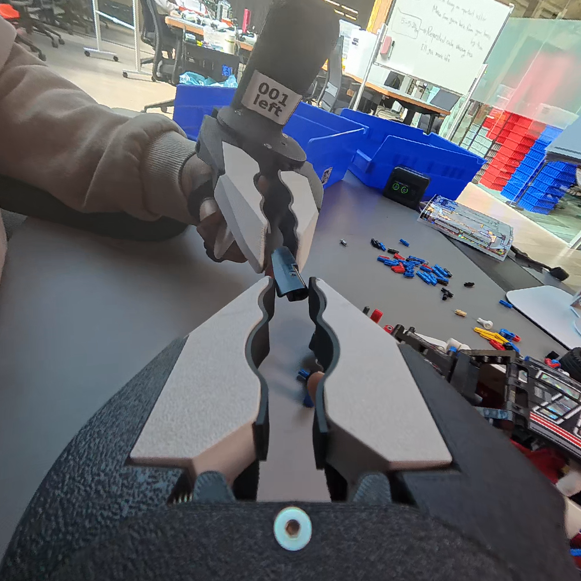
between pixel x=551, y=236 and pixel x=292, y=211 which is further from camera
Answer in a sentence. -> Between pixel x=551, y=236 and pixel x=292, y=211, the greater distance from the camera belongs to pixel x=551, y=236.
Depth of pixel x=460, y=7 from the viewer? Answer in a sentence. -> In camera coordinates, pixel x=460, y=7 has a depth of 249.4 cm.
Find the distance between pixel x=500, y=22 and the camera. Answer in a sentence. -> The z-distance from the camera to pixel x=500, y=22 is 256.0 cm.
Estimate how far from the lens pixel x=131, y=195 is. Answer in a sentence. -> The camera sees pixel x=131, y=195 at a depth of 29.8 cm.
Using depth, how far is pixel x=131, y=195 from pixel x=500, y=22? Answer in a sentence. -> The straight-line distance between pixel x=131, y=195 and pixel x=500, y=22 is 349.5 cm.
